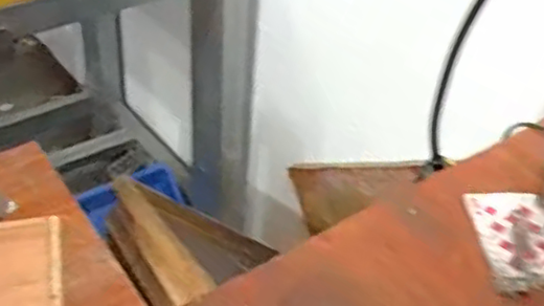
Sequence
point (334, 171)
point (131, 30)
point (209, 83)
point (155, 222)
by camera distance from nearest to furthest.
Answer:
point (155, 222) < point (334, 171) < point (209, 83) < point (131, 30)

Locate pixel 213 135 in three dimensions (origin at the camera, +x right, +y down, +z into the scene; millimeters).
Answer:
(-104, -31, 1185)

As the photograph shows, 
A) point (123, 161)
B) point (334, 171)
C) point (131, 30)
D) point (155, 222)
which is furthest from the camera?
point (123, 161)

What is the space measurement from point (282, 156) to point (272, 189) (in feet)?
0.242

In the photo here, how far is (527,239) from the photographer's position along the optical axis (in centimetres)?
49.4

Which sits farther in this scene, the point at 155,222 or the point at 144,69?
the point at 144,69

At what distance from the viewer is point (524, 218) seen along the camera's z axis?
0.512 meters

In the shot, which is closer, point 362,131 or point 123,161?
point 362,131

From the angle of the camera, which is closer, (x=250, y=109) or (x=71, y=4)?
(x=71, y=4)

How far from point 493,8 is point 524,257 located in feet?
0.945

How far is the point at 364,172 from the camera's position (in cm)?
96.8

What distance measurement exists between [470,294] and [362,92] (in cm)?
68.4

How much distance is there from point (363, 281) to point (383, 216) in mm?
62

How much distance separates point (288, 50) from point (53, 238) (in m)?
0.525

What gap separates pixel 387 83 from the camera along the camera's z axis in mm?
1098

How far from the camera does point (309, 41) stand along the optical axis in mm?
1080

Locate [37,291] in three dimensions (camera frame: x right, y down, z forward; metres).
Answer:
(-0.242, 0.143, 0.674)

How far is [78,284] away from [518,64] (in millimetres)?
510

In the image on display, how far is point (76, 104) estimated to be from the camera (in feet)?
5.406

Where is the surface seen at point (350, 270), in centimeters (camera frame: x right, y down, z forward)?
(5.2, 7.9, 46.3)

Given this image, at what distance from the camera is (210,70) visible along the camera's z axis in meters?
1.095

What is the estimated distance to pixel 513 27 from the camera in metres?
0.673

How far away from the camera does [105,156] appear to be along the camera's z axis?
1.535 meters
